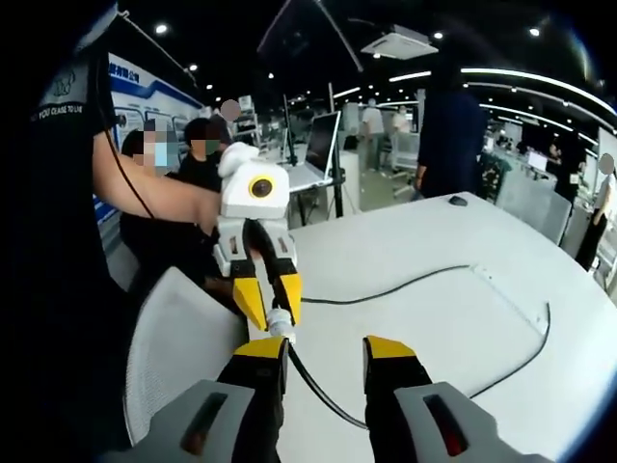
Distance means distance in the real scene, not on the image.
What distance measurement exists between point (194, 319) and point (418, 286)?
492 mm

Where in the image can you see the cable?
(313, 385)

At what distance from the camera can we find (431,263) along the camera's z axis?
0.486m

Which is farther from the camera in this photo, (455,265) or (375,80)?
(375,80)

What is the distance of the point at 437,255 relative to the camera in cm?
51.2

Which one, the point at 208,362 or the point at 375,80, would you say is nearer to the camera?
the point at 208,362

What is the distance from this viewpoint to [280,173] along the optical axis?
0.202 m

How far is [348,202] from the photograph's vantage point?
2.273m

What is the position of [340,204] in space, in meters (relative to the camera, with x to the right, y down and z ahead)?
(0.104, -0.156, 0.904)

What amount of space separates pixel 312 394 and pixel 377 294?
0.254 meters

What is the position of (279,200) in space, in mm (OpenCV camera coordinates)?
(-42, -43, 217)

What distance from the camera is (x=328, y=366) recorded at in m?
0.296

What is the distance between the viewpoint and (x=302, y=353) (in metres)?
0.321

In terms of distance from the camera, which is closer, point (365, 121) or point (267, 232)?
point (267, 232)

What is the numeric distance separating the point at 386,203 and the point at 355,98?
10.981 ft

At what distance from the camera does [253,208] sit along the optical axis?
213mm

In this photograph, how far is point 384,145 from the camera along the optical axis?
12.508ft

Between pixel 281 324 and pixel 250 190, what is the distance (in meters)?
0.135
